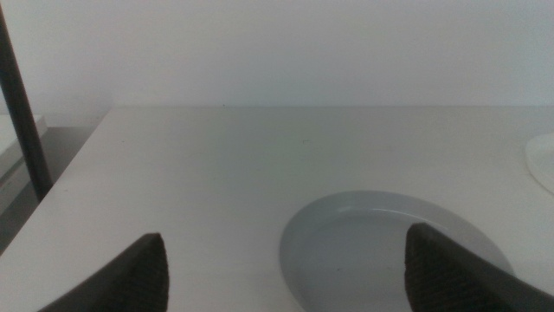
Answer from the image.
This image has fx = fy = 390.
**What left-right shift would put the TCP in line with the dark pole?
(1) left by 246 mm (2) right by 246 mm**
1

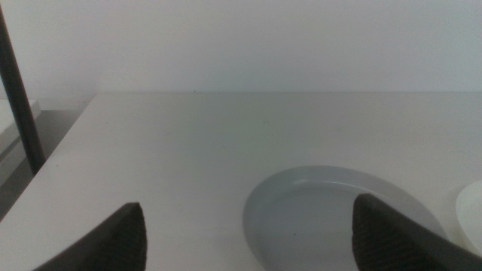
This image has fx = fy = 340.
**What left-right shift would put the TCP in line with the dark pole?
(1) left by 246 mm (2) right by 246 mm**
1

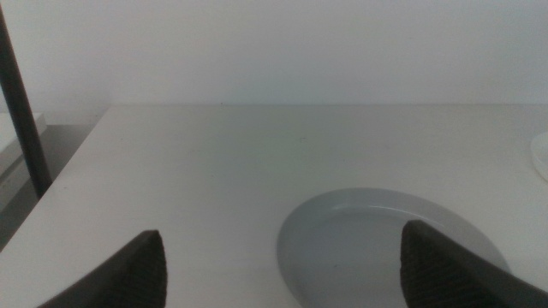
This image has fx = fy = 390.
**What left-right shift would put the TCP in line with the dark pole?
(1) right by 246 mm (2) left by 246 mm**
2

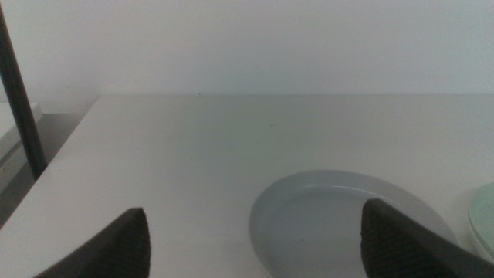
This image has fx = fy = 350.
**What left-right shift would put the TCP in line with the dark pole?
(1) left by 246 mm (2) right by 246 mm**
1

